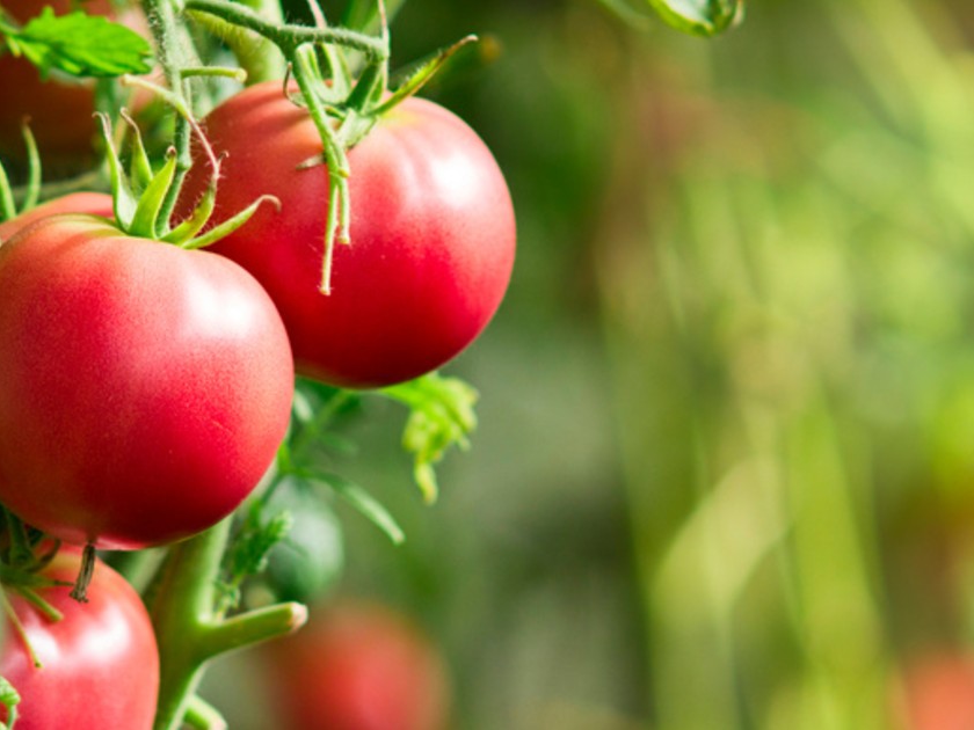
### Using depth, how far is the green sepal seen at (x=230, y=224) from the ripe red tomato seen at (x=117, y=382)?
~4.9cm.

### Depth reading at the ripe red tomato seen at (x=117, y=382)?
~47.4cm.

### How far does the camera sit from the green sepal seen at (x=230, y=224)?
~49.7cm.

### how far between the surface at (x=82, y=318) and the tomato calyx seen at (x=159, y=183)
~3.8cm.

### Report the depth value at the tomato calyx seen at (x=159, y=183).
~49.1cm.

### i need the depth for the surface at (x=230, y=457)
~48.8cm.

